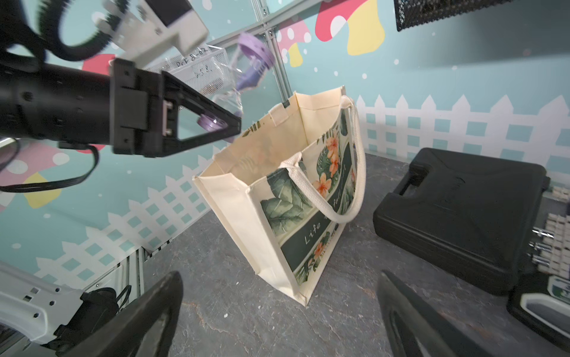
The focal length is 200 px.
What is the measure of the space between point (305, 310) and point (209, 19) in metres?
0.76

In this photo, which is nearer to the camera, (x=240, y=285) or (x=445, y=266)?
(x=445, y=266)

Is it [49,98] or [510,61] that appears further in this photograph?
[510,61]

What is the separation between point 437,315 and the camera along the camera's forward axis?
66mm

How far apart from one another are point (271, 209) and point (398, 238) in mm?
255

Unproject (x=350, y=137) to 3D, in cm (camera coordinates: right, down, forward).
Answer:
(12.2, -5.7, 34.7)

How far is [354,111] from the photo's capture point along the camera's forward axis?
32.5cm

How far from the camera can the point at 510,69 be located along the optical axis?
1.134 ft

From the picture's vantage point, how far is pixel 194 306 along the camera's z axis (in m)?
0.44

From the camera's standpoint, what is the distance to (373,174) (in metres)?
0.56

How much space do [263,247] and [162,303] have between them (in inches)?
9.74

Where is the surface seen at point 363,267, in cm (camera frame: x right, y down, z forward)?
(15.8, 16.6, 37.7)

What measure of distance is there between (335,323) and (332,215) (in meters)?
0.18

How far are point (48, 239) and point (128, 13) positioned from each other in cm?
68.2

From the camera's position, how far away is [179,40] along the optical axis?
0.594ft

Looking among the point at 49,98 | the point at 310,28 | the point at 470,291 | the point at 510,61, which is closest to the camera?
the point at 49,98

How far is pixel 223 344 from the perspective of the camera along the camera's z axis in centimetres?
35.9

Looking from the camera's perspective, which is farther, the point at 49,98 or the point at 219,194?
the point at 219,194

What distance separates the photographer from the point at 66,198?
53.1cm

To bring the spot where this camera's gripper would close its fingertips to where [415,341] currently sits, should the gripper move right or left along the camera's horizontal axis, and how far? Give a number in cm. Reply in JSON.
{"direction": "right", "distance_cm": 5.3}

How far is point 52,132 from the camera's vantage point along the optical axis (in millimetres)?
159

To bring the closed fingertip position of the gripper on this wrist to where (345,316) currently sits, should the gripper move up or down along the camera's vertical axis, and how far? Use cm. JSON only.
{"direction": "down", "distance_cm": 17.0}

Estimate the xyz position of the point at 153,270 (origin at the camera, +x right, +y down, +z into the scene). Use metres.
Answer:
(-0.361, 0.258, 0.564)

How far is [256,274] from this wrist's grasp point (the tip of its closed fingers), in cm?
37.7

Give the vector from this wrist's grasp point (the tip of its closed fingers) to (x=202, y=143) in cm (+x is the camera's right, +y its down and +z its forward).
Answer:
(-7.5, -7.7, 9.6)

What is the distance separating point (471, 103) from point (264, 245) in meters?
0.49

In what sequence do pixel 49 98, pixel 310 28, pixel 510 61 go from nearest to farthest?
pixel 49 98 < pixel 510 61 < pixel 310 28
